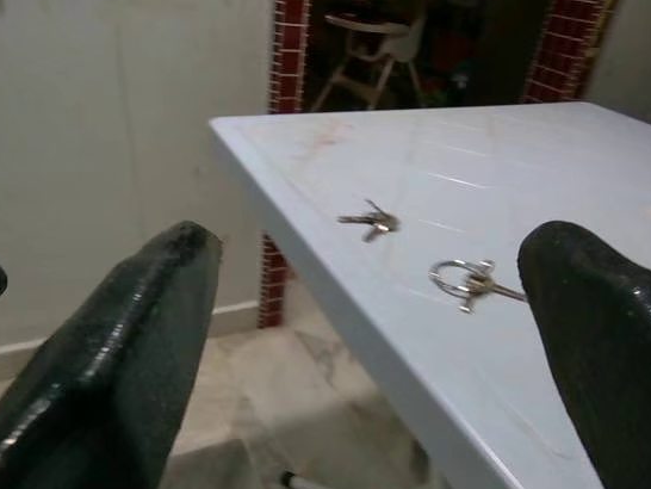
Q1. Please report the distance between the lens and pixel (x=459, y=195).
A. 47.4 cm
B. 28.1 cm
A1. A.

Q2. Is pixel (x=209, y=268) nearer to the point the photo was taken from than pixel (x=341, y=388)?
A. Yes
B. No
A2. A.

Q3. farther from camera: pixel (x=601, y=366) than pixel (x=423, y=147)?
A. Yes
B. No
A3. B.

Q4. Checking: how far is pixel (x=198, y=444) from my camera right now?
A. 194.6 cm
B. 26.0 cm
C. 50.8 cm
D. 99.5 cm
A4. D.

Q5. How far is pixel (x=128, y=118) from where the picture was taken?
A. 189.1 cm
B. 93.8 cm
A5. B.

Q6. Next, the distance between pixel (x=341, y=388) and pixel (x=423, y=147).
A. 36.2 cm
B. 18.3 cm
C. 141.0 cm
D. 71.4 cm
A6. D.

